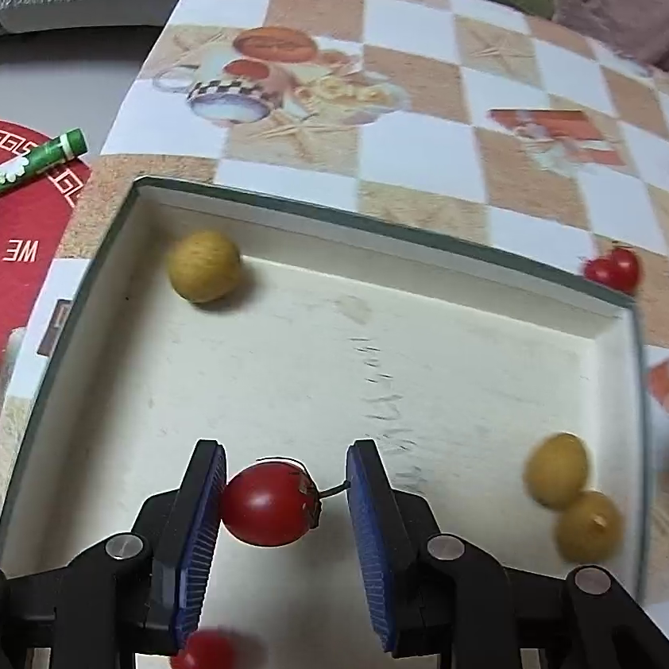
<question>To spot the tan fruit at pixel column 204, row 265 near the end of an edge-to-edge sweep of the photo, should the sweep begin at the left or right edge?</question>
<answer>right</answer>
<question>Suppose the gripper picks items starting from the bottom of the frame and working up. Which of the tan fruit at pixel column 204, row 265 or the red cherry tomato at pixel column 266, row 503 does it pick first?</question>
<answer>the red cherry tomato</answer>
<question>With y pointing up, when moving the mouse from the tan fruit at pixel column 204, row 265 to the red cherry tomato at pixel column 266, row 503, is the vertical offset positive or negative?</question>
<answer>negative</answer>
